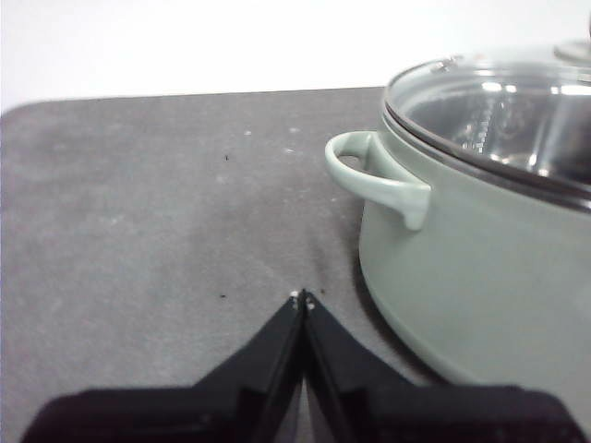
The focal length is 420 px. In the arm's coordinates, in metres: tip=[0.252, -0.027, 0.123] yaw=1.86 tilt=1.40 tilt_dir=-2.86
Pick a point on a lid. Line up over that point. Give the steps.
Lid: at (499, 101)
Where the gripper would land: below the image
Offset right in the image ≈ 0.151 m
Offset up in the image ≈ 0.223 m
Image right, in the arm's axes = (cos(yaw), sin(yaw)) = (cos(1.86), sin(1.86)) = (-0.285, 0.958)
Image up, in the arm's axes = (-sin(yaw), cos(yaw)) = (-0.958, -0.285)
Move = offset right × image right + offset up × image up = 0.151 × (-0.285, 0.958) + 0.223 × (-0.958, -0.285) = (-0.257, 0.081) m
Goal = tip + move = (0.252, -0.027) + (-0.257, 0.081) = (-0.005, 0.054) m
Length of the move = √((-0.257)² + 0.081²) = 0.269 m
Lined up already (within 0.02 m)? 0.269 ≥ 0.02, so no
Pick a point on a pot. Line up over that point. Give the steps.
Pot: at (479, 269)
Where the gripper would land: below the image
Offset right in the image ≈ 0.078 m
Offset up in the image ≈ 0.046 m
Image right, in the arm's axes = (cos(yaw), sin(yaw)) = (cos(1.86), sin(1.86)) = (-0.285, 0.958)
Image up, in the arm's axes = (-sin(yaw), cos(yaw)) = (-0.958, -0.285)
Move = offset right × image right + offset up × image up = 0.078 × (-0.285, 0.958) + 0.046 × (-0.958, -0.285) = (-0.066, 0.062) m
Goal = tip + move = (0.252, -0.027) + (-0.066, 0.062) = (0.186, 0.035) m
Length of the move = √((-0.066)² + 0.062²) = 0.091 m
Lined up already (within 0.02 m)? 0.091 ≥ 0.02, so no
